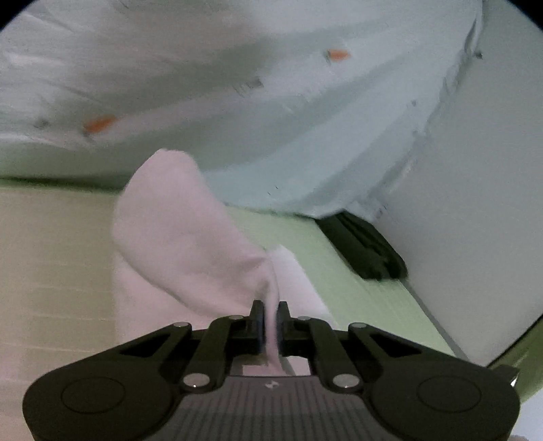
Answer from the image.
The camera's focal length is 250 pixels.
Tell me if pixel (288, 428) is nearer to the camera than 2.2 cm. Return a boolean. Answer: false
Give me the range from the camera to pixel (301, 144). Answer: The depth of pixel (301, 144) is 57.1 cm.
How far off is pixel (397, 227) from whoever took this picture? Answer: Along the camera's viewing axis, pixel (397, 227) is 77.8 cm out.
